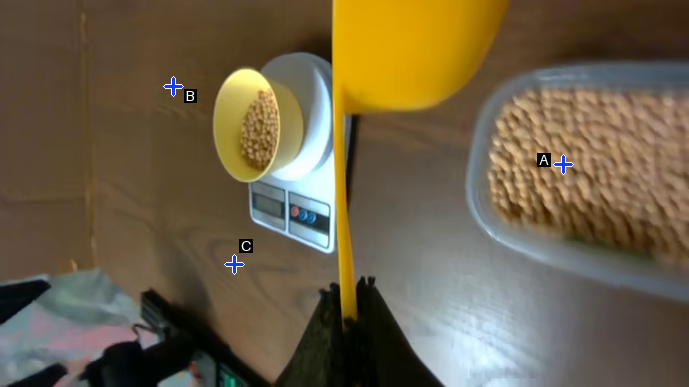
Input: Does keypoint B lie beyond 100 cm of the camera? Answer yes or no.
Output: No.
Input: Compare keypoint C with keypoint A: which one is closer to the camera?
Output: Keypoint A.
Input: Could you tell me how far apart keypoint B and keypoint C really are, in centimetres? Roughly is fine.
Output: 34 cm.
